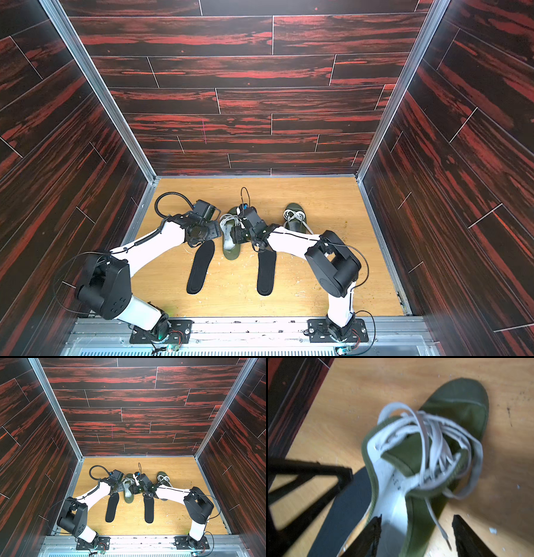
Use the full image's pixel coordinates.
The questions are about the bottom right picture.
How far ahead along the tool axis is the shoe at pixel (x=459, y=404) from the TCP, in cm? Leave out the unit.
11.4
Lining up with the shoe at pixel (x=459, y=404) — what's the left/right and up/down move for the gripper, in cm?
right 6.4, then up 7.6
